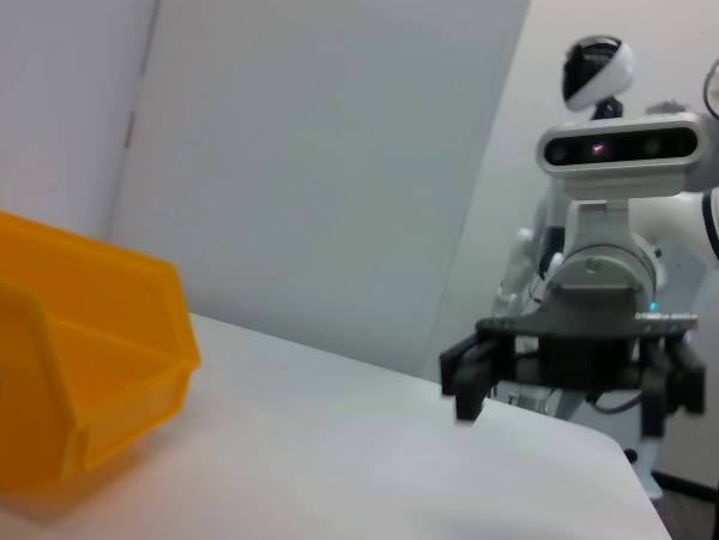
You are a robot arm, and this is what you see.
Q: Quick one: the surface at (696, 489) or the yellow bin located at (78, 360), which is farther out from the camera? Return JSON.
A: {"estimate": "surface at (696, 489)"}
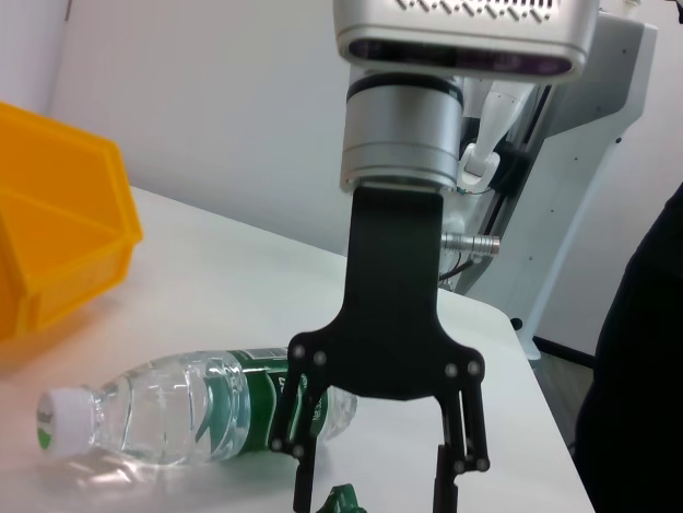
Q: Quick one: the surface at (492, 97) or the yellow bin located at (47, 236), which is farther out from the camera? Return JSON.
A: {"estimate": "surface at (492, 97)"}
